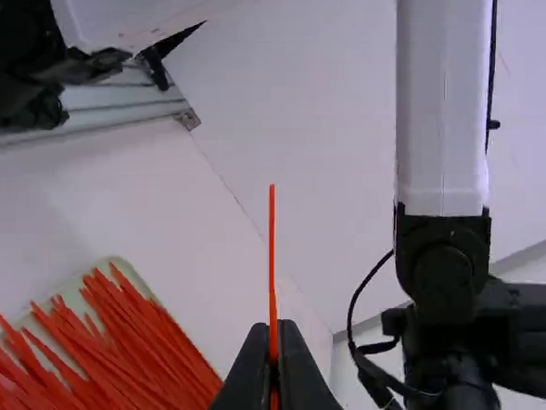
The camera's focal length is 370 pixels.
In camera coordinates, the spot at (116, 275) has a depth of 0.44 m.
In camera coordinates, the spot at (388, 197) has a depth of 0.79 m.
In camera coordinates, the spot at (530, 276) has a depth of 0.73 m.
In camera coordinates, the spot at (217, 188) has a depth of 0.80 m.
